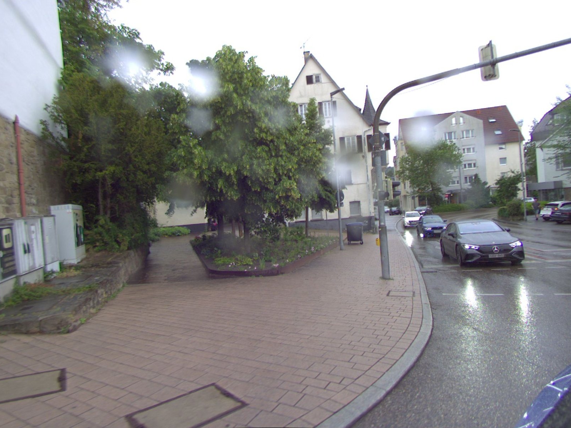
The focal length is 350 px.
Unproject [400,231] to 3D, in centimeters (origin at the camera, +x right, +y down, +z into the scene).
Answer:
(956, 140, 2999)

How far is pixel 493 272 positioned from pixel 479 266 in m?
0.41

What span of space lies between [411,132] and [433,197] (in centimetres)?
1607

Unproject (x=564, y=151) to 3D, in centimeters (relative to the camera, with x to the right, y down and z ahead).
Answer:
(2314, -500, 3022)

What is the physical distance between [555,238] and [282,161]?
15.4m

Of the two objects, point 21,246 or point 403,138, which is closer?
point 21,246

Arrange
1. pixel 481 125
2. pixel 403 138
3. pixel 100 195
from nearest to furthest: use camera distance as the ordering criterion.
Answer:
pixel 100 195 → pixel 481 125 → pixel 403 138

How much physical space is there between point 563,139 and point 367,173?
15939mm

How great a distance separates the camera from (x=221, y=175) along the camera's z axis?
11.6m

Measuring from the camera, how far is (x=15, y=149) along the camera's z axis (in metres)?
8.71

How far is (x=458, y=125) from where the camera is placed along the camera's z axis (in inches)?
2573

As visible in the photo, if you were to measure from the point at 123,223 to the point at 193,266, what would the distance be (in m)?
2.83

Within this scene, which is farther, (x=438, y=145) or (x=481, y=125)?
(x=481, y=125)

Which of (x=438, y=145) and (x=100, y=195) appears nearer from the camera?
(x=100, y=195)

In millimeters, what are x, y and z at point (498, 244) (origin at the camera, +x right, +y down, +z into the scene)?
(6822, 938, 11632)

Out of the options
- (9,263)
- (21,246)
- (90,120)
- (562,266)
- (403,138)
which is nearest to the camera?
(9,263)

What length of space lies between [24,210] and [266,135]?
7.14 metres

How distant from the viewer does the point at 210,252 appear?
14.8 m

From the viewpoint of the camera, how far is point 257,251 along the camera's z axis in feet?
45.9

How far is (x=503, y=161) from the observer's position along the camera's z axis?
2624 inches

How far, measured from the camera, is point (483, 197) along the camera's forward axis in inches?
2431

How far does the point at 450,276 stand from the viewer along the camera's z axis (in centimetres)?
1018

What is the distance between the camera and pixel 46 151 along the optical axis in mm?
11078
